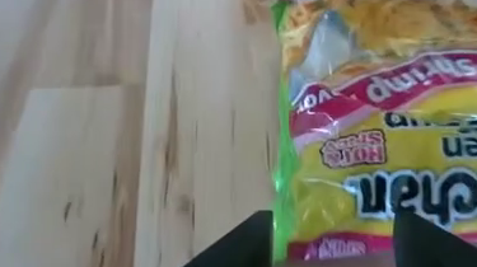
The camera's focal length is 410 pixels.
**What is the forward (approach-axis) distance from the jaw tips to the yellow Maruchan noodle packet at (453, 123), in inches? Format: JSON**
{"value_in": 1.0}

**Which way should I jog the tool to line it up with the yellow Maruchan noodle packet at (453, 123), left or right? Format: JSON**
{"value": "right"}

